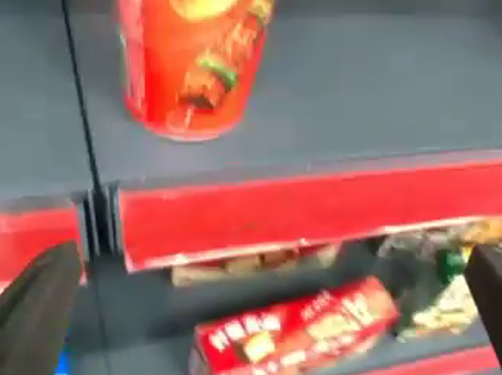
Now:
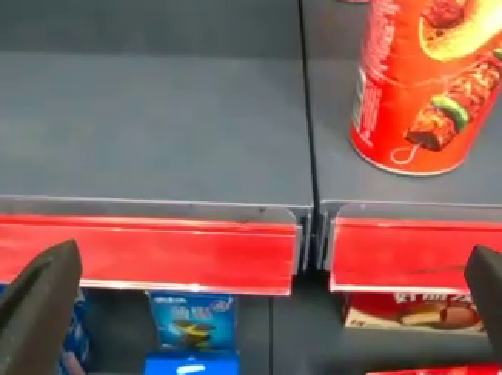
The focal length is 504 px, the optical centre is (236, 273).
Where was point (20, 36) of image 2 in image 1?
out of view
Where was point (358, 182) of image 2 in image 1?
[137, 153]
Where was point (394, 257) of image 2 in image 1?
[187, 226]
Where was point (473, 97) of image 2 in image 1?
[236, 56]
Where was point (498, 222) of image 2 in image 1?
[278, 178]
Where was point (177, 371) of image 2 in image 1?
out of view
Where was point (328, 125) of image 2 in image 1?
[100, 89]
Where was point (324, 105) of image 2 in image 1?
[93, 67]
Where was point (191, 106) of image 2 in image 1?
out of view
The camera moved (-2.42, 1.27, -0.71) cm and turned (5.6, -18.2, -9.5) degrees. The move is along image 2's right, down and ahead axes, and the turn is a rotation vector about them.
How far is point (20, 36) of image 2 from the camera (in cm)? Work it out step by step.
Same point in image 1: out of view, so can't triangulate
Estimated depth ≈ 37.4 cm
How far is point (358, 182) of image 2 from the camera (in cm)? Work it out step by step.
Same point in image 1: (137, 153)
Lens distortion: small
With the camera's turn undone = (137, 153) rotated by (-5.6, 18.2, 9.5) degrees = (315, 204)
Shift in x = 315 - 358 = -43 px
Pixels from centre = 315 - 236 = 79 px
Depth = (focal length · move right - pixels from centre · move ahead) / shift = (504 · (-2.42) - 79 · (-0.71)) / (-43) = (-1219.68 - (-56.09)) / (-43) = -1163.59 / (-43) = 27.1 cm
